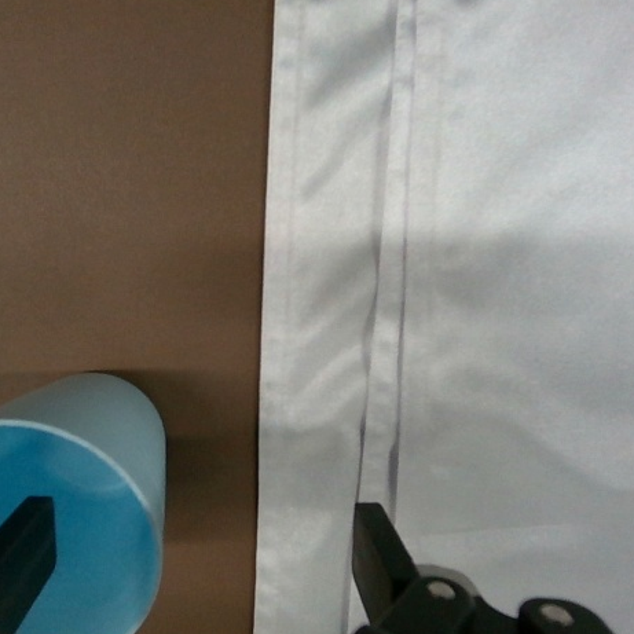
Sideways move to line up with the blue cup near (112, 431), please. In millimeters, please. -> Probably 27 mm to the left.
